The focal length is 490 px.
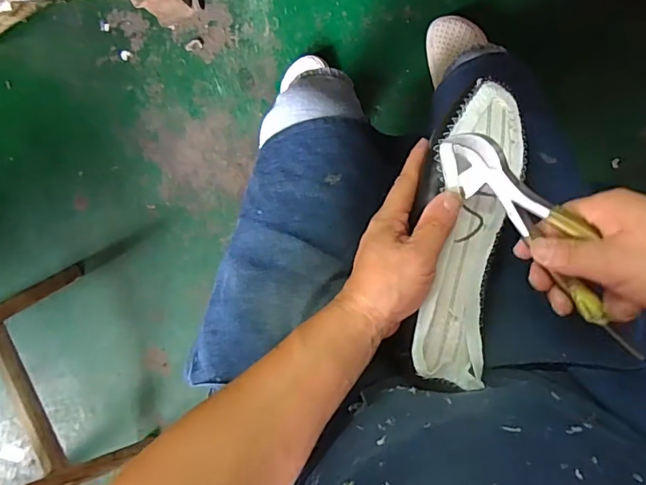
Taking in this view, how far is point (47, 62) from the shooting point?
1.076 metres

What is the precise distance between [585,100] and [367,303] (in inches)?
30.93

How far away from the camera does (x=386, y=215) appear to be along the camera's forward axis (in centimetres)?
39.4

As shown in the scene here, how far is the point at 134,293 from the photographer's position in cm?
106.2

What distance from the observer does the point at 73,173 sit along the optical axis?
1.079 meters

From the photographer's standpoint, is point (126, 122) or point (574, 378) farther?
point (126, 122)

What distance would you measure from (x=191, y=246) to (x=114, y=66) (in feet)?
1.375

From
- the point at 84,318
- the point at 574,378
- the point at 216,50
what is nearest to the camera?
the point at 574,378

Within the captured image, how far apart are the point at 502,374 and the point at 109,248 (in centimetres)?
92.2

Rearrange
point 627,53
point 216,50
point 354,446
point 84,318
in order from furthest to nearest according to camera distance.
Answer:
point 84,318 → point 216,50 → point 627,53 → point 354,446

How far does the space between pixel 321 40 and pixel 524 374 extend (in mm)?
794

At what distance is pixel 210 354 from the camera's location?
1.468 ft

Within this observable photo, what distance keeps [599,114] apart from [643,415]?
70.6 centimetres

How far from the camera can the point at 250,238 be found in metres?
0.449

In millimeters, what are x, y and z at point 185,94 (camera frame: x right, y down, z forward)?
(-285, -309, 1018)

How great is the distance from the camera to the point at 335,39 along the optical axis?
3.177 ft

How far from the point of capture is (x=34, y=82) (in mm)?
1088

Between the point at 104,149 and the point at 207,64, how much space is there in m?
0.286

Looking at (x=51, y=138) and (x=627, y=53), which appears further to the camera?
(x=51, y=138)

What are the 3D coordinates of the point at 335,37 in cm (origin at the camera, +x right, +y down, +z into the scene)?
(2.6, -41.5, 96.8)

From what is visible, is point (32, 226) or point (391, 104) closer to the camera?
point (391, 104)

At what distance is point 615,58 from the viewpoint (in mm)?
877

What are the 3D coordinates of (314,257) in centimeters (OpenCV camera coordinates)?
(-0.6, 1.2, 42.6)
